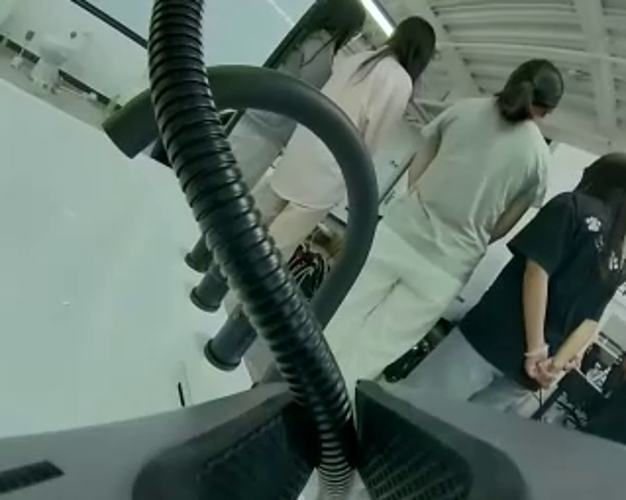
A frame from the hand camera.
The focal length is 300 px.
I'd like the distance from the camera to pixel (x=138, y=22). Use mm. 583mm
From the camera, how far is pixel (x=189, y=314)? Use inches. 15.0in
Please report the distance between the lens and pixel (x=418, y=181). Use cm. 84.4cm
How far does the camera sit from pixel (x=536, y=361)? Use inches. 25.2in
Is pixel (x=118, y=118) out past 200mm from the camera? No
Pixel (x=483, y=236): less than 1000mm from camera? Yes
